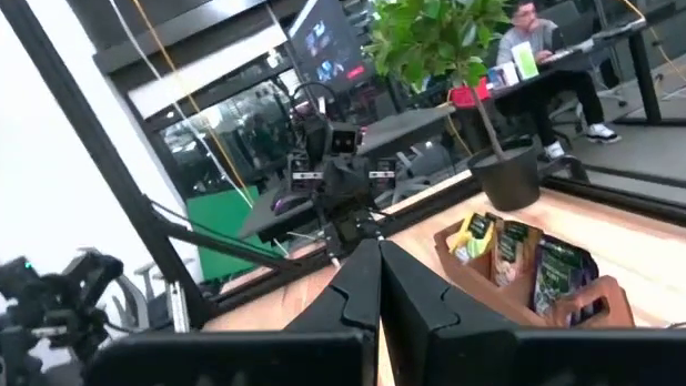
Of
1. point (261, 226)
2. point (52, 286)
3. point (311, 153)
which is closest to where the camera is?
point (311, 153)

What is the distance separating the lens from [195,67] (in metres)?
2.899

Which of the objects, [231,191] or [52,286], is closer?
[52,286]

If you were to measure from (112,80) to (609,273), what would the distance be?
3318 millimetres

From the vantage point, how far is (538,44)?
97.62 inches

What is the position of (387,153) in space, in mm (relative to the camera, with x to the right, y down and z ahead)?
(135, -118, 1084)

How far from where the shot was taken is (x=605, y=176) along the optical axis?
2304mm

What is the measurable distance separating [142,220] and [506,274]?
25.23 inches

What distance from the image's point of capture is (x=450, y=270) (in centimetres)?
50.7

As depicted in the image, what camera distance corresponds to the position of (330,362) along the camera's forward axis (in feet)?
0.116

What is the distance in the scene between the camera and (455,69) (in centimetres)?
55.2

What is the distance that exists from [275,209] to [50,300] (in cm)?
57.0

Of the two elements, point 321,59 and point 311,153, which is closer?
point 311,153

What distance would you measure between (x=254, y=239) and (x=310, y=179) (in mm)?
544

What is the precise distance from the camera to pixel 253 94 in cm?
309.0

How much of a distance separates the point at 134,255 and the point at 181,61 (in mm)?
1532

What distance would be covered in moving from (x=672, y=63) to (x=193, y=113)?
170.64 inches

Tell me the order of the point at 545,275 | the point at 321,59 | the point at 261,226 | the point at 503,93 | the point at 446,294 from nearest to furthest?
the point at 446,294, the point at 545,275, the point at 261,226, the point at 321,59, the point at 503,93

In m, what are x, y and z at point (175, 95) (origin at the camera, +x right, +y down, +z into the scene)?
(-1.345, -0.783, 2.915)

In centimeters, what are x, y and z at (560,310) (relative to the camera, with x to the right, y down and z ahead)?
(18.4, 9.9, 30.1)

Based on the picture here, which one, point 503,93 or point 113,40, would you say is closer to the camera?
point 503,93

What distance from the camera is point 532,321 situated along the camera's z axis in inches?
12.80

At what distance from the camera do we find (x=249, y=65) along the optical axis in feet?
9.908
